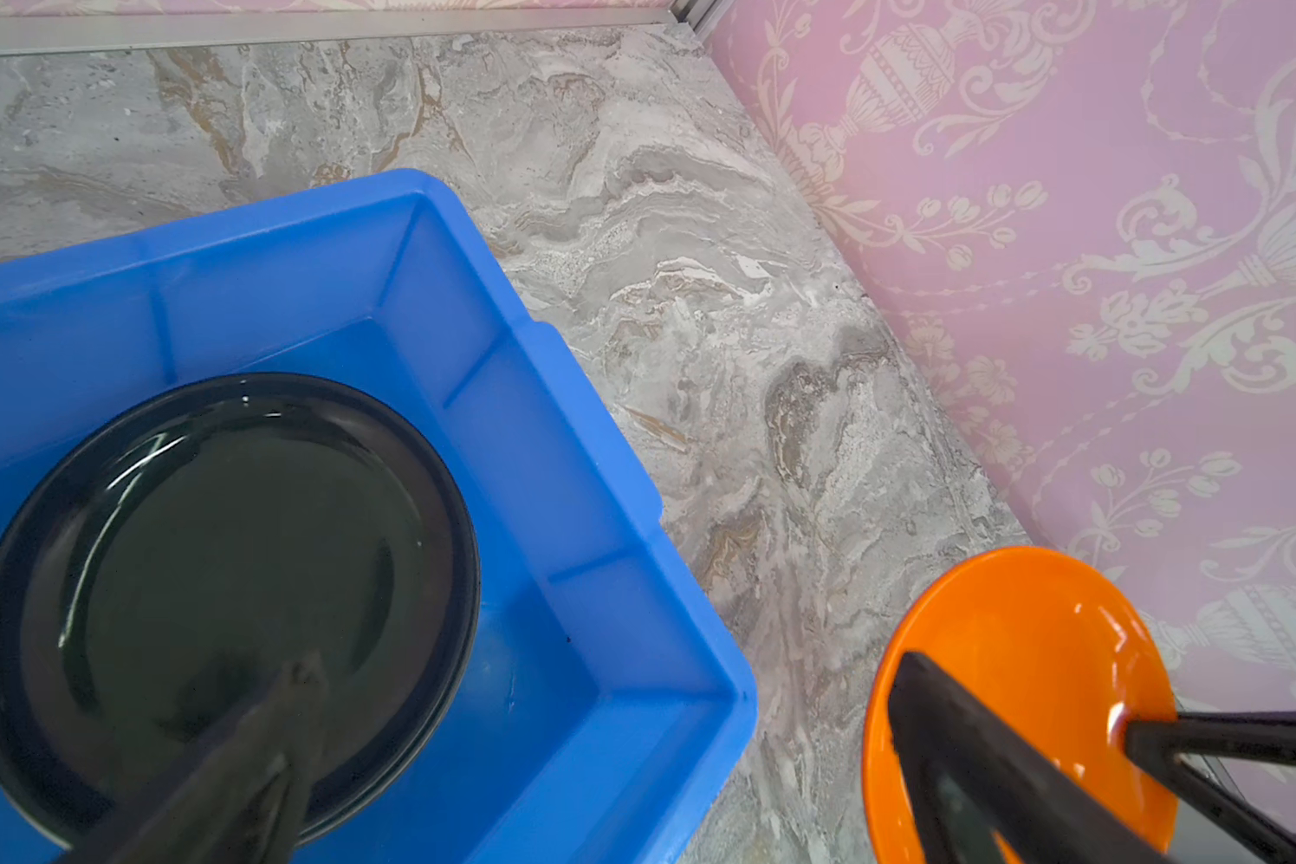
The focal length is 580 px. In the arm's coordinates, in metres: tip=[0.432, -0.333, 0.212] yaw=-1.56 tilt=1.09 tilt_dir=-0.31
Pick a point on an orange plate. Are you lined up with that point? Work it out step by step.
Orange plate: pixel (1026, 624)
Going straight down, the gripper lands at: (387, 702)
Offset right in the image ≈ 0.239 m
Offset up in the image ≈ 0.027 m
Image right, in the arm's axes = (cos(yaw), sin(yaw)) = (cos(-1.56), sin(-1.56)) = (0.011, -1.000)
Image up, in the arm's axes = (-sin(yaw), cos(yaw)) = (1.000, 0.011)
Move = offset right · image right + offset up · image up = 0.239 · (0.011, -1.000) + 0.027 · (1.000, 0.011) = (0.030, -0.239) m
Goal = tip + move = (0.432, -0.333) + (0.030, -0.239) = (0.462, -0.572) m
Distance to move = √(0.030² + (-0.239)²) = 0.241 m
Lined up (within 0.02 m)? 0.241 ≥ 0.02, so no
